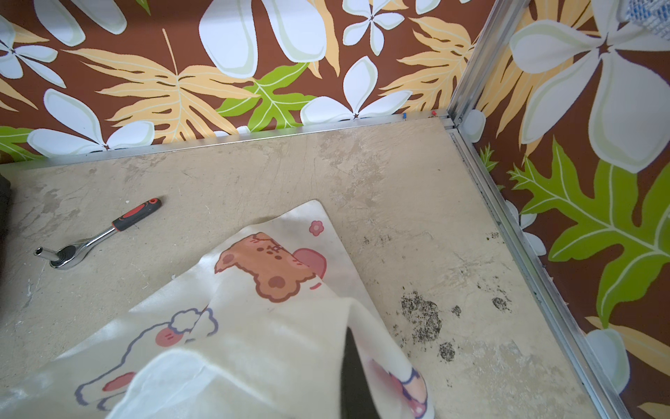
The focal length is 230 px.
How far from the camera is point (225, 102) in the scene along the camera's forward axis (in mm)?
431

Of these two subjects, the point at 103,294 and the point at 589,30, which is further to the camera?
the point at 103,294

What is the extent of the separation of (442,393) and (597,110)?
0.36 m

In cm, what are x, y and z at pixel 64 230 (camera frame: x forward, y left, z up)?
(36.4, 41.9, -3.1)

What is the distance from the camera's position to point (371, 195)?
1.287ft

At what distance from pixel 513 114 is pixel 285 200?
41.0 cm

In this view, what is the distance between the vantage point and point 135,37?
1.086ft

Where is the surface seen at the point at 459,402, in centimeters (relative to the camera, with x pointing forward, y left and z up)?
(26.2, -14.1, -20.2)

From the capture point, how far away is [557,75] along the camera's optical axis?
322mm

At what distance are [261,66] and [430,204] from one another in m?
0.35

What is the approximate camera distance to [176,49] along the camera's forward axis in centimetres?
35.0

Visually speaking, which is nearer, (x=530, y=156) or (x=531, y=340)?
(x=531, y=340)

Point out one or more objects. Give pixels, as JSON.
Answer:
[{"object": "printed fabric", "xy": [275, 326]}]

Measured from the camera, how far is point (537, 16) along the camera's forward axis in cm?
33.9

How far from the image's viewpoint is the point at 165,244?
13.86 inches

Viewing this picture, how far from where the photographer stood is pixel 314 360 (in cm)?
8.3

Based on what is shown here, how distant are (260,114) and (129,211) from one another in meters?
0.27

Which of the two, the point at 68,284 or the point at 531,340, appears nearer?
the point at 531,340
